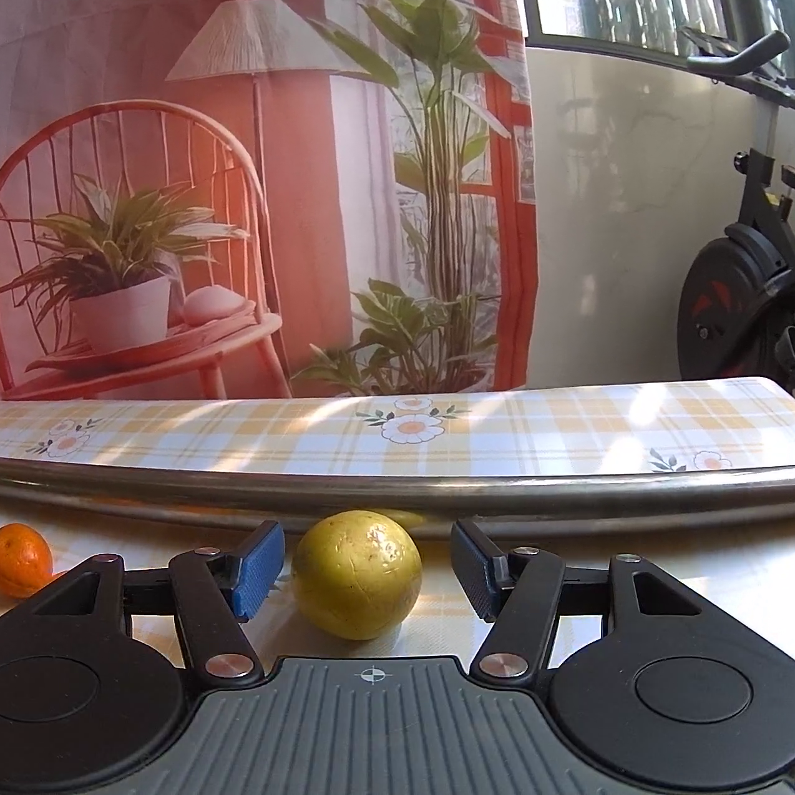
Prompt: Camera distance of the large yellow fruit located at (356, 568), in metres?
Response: 0.147 metres

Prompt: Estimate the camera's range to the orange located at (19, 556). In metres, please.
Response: 0.170 metres

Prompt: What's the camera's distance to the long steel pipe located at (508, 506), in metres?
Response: 0.183 metres

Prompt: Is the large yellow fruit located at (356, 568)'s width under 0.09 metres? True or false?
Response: true

